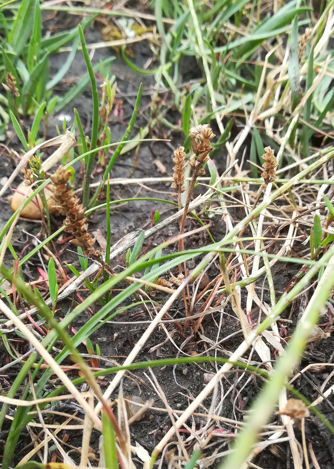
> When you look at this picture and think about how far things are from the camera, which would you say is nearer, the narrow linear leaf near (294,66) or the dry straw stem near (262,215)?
the dry straw stem
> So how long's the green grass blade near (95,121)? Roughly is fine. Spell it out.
five centimetres
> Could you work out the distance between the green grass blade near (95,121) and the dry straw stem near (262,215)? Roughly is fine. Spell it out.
six centimetres
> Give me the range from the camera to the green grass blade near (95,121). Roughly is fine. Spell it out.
eleven centimetres
